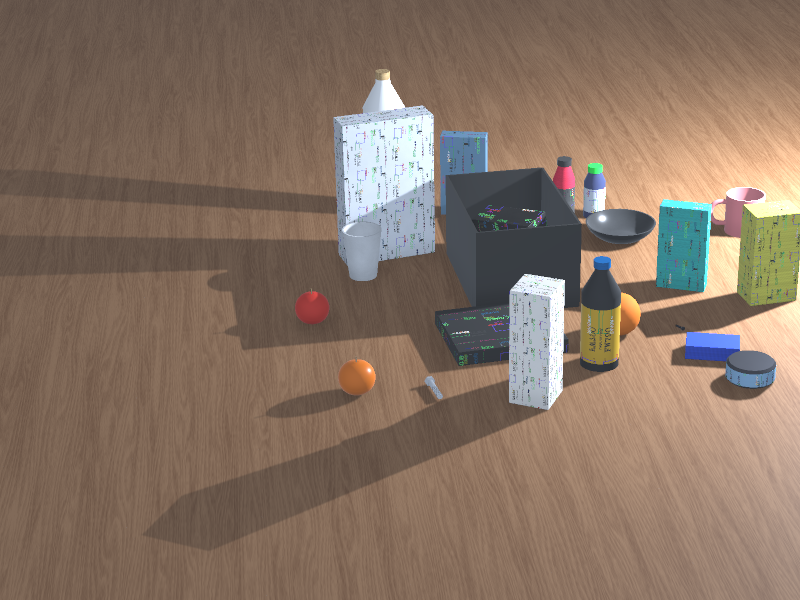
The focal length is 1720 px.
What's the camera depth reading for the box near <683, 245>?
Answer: 3.27 meters
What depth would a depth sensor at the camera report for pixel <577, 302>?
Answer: 3.25 meters
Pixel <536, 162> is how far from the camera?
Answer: 3.95 meters
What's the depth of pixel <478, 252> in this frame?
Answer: 3.17 meters
